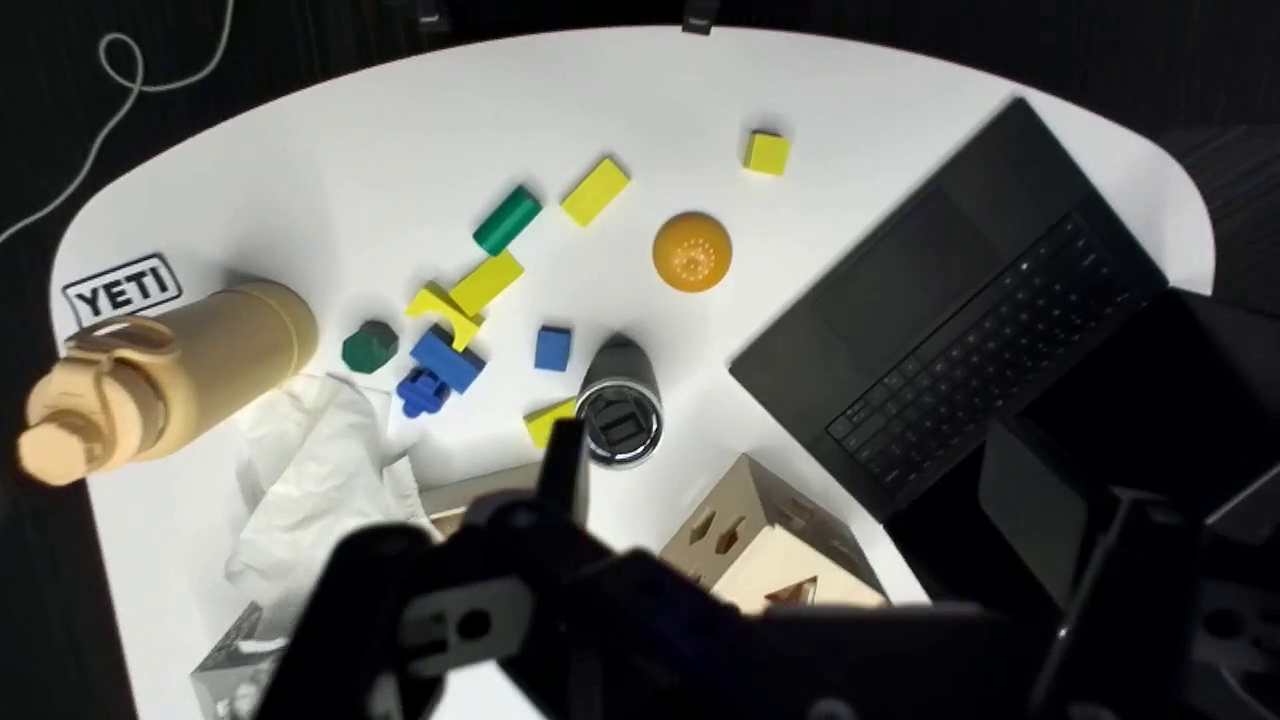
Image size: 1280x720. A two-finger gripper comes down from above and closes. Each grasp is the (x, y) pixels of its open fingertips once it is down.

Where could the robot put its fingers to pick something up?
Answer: [[587, 422], [672, 394]]

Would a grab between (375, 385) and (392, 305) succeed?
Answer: Yes

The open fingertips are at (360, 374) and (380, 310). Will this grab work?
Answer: Yes

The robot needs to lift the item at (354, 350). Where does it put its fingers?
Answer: [[361, 377], [380, 306]]

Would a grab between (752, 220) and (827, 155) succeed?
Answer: No

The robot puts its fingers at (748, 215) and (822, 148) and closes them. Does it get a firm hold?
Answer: No

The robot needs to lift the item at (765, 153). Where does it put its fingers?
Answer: [[731, 150], [795, 158]]

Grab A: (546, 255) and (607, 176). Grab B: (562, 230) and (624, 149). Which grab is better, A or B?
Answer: B

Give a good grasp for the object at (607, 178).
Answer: [[575, 171], [615, 212]]

